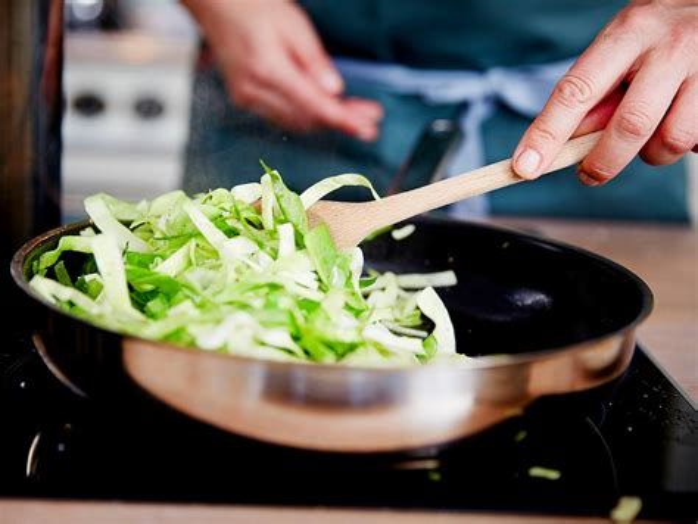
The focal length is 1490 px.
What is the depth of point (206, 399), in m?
0.582
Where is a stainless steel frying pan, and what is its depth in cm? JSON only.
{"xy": [388, 409], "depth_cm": 57.9}
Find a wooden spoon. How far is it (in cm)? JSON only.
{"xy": [429, 196], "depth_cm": 75.3}
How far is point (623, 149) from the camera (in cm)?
74.7
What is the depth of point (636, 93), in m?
0.745
